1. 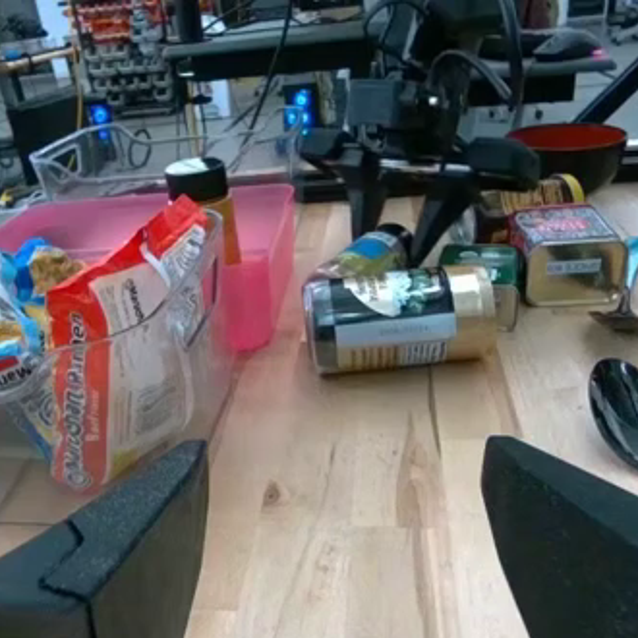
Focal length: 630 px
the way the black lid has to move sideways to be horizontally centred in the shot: right.
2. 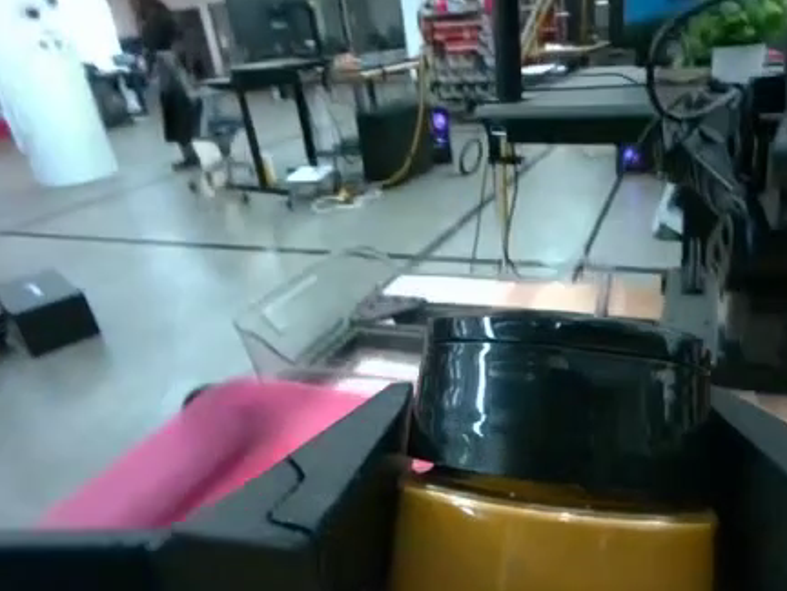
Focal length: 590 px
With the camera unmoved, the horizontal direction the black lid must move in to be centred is left.
